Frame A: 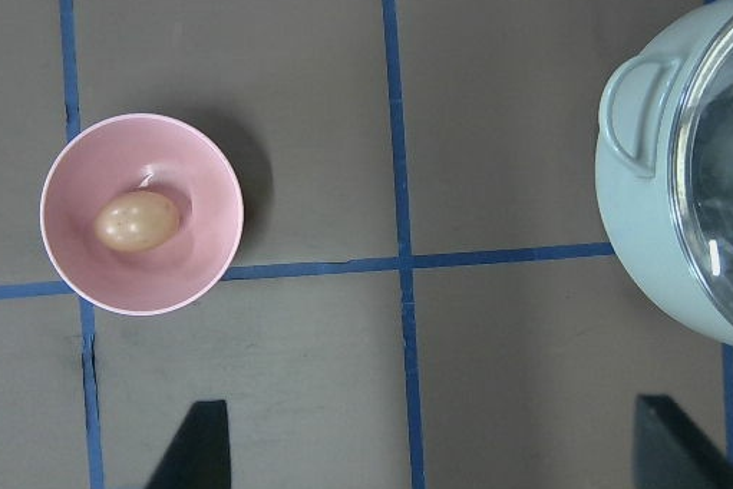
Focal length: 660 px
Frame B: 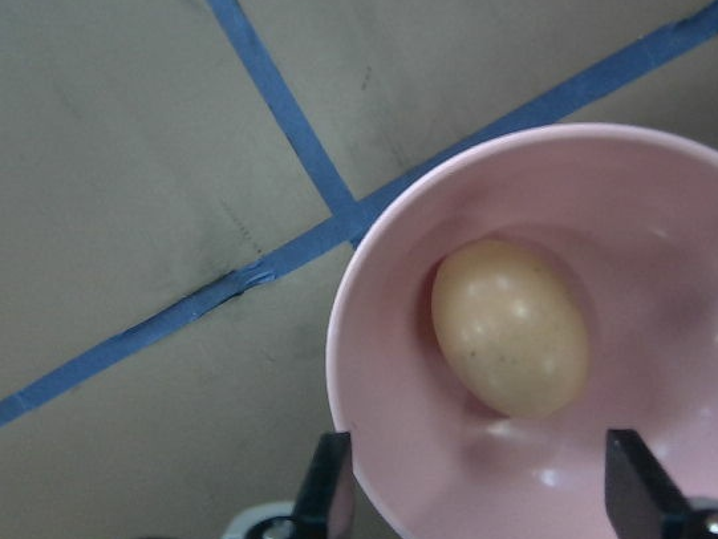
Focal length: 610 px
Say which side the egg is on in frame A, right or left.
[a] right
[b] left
[b]
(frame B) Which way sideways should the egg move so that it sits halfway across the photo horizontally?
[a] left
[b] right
[a]
